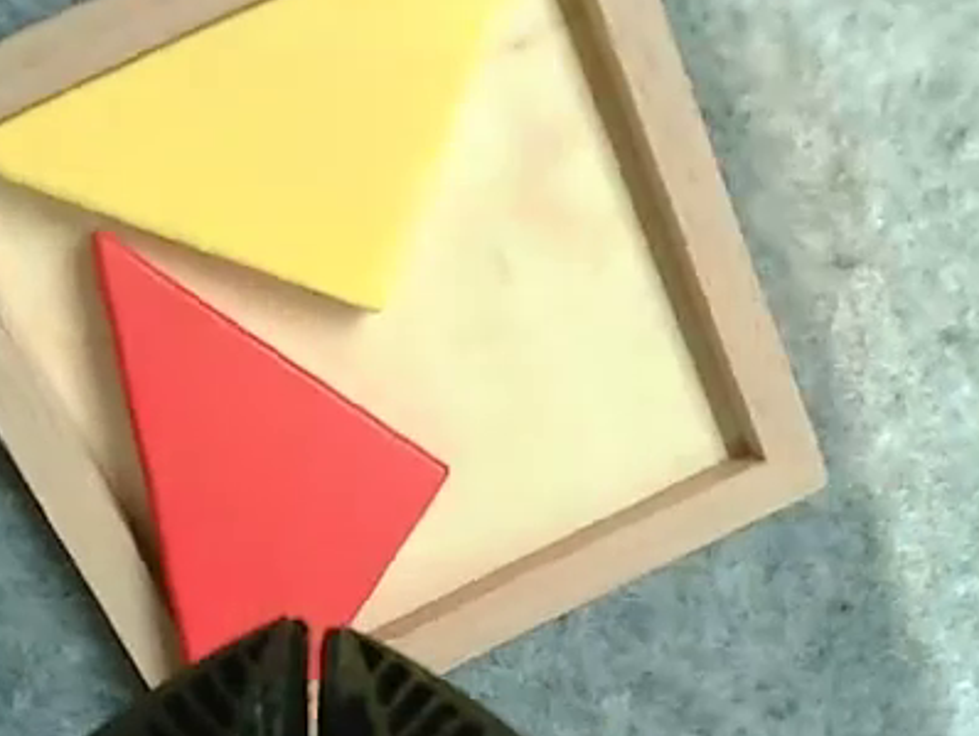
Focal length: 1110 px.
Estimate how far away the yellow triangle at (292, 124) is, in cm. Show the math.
Physical span: about 4.8 cm
Edge pixels: (241, 10), (375, 309)
Apparent span = sqrt((375 - 241)^2 + (309 - 10)^2) = 328 px
Depth = focal length * physical span / apparent span = 1110 * 4.8 / 328 = 16.2 cm
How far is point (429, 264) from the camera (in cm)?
18.2
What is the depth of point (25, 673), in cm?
19.0
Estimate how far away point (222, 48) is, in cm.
16.2
